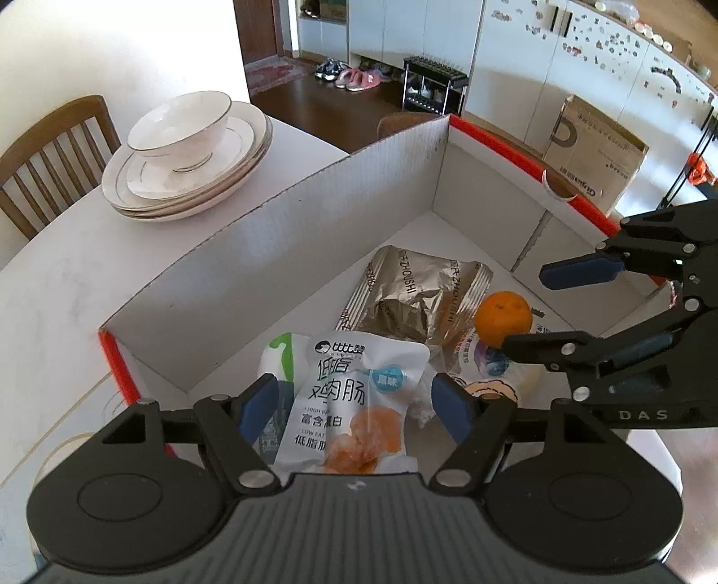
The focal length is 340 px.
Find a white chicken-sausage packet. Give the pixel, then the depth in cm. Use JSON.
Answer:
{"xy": [346, 404], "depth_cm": 16.2}

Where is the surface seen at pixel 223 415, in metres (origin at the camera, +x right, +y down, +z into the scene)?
(-0.037, 0.032, 0.084)

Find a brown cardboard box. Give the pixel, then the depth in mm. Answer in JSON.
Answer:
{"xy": [597, 153], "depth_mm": 1085}

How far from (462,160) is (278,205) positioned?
15.8 centimetres

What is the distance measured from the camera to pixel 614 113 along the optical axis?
100.5 centimetres

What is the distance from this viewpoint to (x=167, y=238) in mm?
298

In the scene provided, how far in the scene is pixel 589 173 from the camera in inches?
46.50

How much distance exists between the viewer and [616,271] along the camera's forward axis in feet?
0.481

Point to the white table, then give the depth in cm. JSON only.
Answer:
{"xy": [67, 270], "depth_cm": 28.0}

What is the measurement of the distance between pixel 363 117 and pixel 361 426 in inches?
78.02

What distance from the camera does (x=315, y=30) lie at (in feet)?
6.564

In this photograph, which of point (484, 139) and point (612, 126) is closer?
point (484, 139)

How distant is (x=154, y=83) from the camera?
2.428 feet

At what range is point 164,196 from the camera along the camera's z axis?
27.4 centimetres

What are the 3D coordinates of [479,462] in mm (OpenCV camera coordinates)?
(27, 35, 63)

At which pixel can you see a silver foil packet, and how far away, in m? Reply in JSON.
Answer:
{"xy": [418, 288], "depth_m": 0.216}

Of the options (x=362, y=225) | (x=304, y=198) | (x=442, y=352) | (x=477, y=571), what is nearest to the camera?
(x=477, y=571)

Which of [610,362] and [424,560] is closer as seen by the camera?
[424,560]

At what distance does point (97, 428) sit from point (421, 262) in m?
0.293

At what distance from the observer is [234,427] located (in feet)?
0.259

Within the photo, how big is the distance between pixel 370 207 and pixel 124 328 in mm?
183
